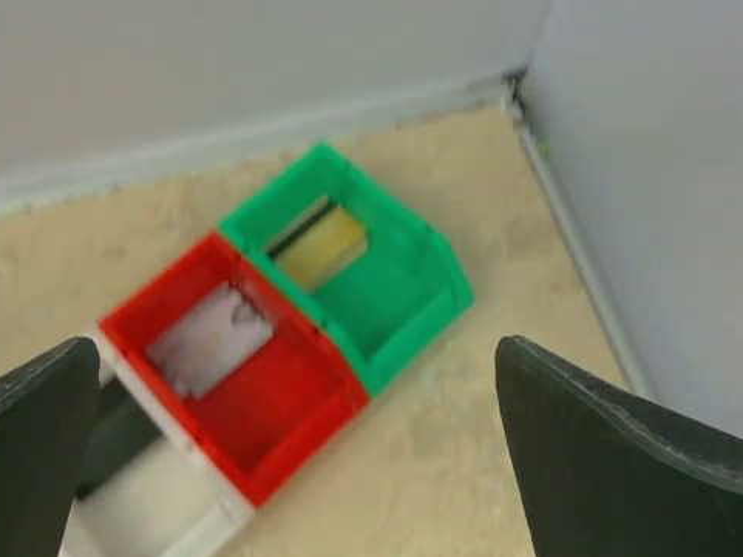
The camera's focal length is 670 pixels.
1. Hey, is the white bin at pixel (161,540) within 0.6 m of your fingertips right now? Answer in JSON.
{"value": true}
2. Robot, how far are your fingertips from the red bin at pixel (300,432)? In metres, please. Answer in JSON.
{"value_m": 0.364}
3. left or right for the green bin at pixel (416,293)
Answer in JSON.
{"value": "right"}
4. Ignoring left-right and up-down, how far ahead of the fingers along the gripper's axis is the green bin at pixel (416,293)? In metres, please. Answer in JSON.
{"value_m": 0.272}
